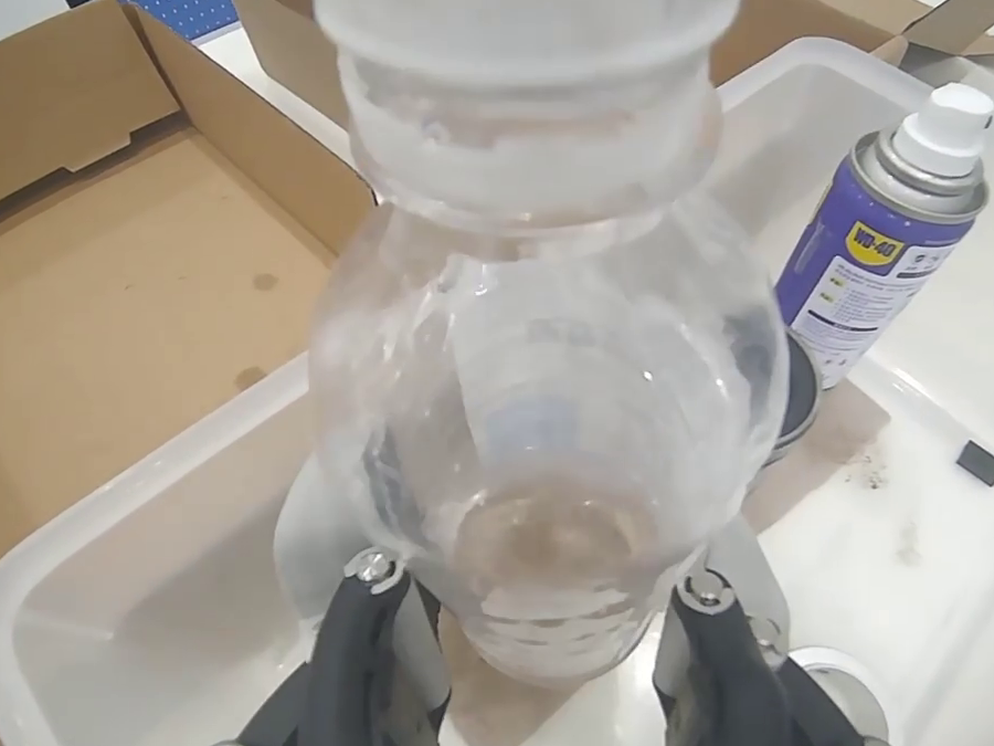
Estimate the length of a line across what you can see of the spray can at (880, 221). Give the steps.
Actual size: about 4.3 cm
Opposite edges: (831, 183), (938, 266)
Apparent size = sqrt((938 - 831)^2 + (266 - 183)^2) = 135 px
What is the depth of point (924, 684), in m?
0.175
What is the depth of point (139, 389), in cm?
22.1
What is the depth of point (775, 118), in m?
0.194
